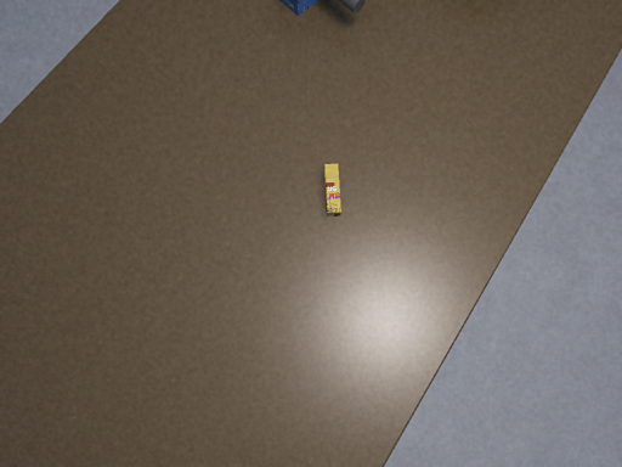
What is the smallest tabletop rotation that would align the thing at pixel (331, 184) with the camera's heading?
3°.
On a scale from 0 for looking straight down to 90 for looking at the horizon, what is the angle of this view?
17°.
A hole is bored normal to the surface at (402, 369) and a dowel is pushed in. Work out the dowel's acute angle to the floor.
90°.
